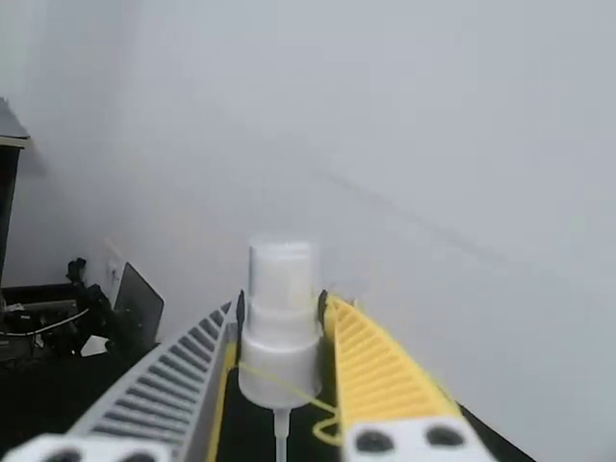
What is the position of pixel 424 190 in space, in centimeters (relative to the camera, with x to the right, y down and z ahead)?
(16.9, -4.7, 57.2)

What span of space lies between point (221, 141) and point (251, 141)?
0.081 m

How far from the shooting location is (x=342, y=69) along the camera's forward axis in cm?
65.0

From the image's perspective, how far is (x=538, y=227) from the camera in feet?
1.614

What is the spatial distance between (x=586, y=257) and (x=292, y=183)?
0.419 metres

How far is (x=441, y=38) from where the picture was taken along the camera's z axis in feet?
1.813

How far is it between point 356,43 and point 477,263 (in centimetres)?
35.0

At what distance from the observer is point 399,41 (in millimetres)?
589

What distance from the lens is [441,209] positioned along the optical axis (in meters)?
0.559

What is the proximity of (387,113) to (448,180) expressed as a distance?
0.128 metres

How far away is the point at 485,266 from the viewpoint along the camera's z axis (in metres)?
0.529

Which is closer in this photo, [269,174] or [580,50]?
[580,50]

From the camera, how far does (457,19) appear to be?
0.540m

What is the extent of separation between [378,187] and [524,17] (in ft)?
0.848

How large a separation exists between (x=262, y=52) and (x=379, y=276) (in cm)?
43.1

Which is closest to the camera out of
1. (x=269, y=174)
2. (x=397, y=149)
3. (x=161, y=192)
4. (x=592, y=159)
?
(x=592, y=159)

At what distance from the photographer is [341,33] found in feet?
2.131

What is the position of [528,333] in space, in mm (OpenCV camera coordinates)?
(266, 123, 502)

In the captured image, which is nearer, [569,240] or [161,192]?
[569,240]

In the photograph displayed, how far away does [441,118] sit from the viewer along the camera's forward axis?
55.5cm

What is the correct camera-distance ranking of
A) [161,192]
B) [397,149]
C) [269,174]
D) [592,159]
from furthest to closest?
[161,192], [269,174], [397,149], [592,159]

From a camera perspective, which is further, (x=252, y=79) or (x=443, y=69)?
(x=252, y=79)

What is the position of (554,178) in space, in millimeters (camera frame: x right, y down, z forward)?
(282, -51, 479)
